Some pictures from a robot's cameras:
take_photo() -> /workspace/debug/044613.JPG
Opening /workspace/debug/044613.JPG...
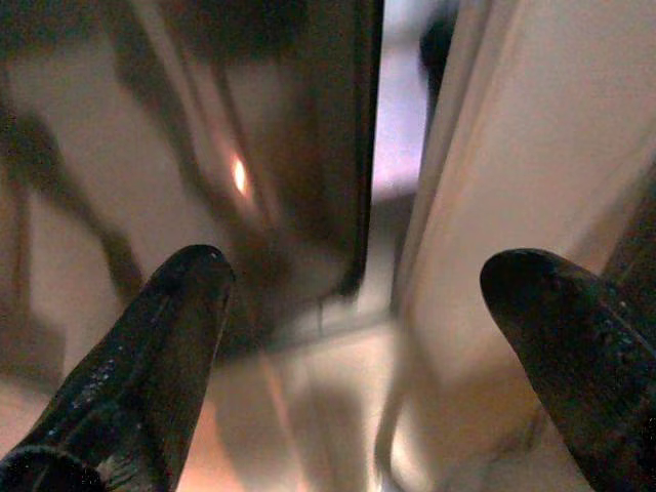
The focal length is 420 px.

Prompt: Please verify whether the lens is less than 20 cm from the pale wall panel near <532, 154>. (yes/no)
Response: no

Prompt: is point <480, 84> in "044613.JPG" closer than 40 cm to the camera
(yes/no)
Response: yes

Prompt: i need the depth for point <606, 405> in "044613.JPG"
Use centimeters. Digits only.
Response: 6.6

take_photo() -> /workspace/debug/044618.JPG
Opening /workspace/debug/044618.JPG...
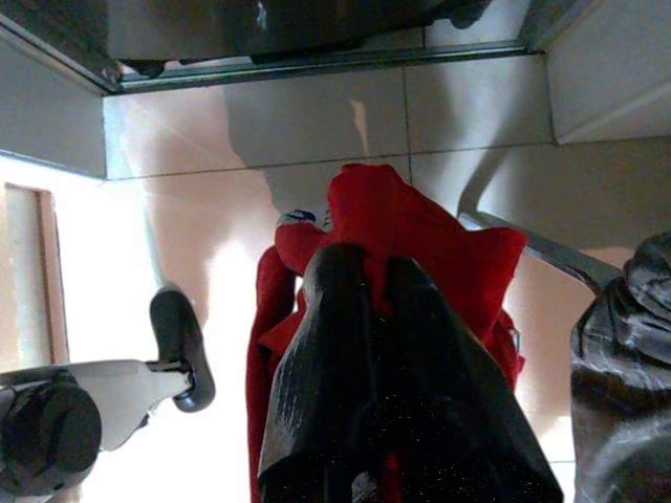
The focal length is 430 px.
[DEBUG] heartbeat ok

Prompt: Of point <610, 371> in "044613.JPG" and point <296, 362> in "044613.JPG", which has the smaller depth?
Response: point <610, 371> in "044613.JPG"

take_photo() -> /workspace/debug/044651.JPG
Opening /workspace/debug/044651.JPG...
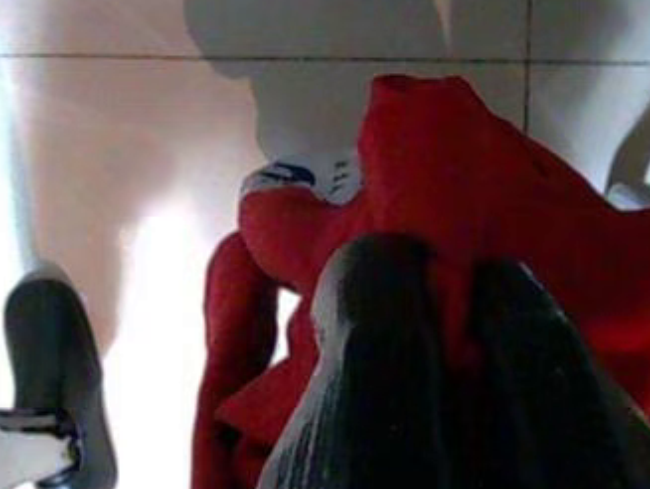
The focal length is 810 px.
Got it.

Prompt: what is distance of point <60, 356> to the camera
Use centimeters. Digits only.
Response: 64.2

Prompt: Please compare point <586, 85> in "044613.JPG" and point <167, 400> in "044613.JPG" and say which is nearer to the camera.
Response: point <167, 400> in "044613.JPG"

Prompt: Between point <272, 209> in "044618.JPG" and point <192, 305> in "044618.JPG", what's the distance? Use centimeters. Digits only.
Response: 19.5

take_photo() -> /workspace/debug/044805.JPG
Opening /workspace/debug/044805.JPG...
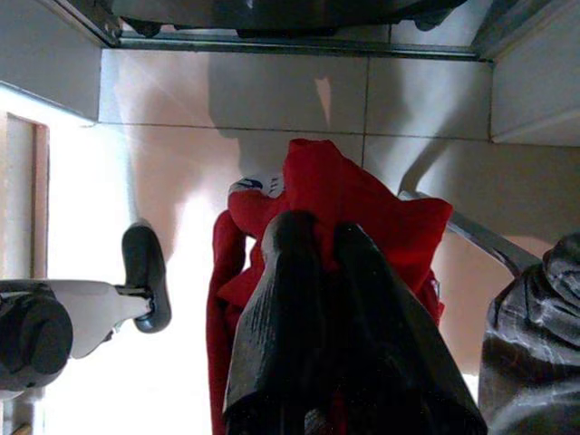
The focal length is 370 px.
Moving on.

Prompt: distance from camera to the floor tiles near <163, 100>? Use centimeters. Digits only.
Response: 63.7

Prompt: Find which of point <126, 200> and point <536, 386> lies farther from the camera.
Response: point <126, 200>

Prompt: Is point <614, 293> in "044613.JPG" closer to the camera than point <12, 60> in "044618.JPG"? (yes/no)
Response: yes

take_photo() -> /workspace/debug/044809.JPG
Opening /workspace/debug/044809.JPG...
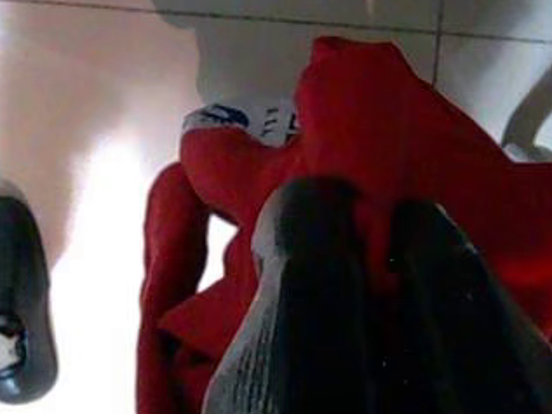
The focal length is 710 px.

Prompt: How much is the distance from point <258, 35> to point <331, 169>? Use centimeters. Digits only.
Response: 55.2

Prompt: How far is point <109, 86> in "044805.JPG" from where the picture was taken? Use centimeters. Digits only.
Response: 64.1

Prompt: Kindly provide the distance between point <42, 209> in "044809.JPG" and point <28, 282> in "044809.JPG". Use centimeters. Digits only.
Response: 6.7

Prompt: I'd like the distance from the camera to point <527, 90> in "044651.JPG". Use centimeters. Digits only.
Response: 61.7

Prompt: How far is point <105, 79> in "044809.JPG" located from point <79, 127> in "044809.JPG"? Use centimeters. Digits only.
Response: 5.1

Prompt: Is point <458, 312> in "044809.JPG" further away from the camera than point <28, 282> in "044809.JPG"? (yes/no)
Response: no

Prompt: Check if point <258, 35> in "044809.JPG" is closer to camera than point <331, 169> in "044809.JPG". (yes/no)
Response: no

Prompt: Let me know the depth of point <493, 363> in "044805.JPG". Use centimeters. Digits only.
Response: 27.4

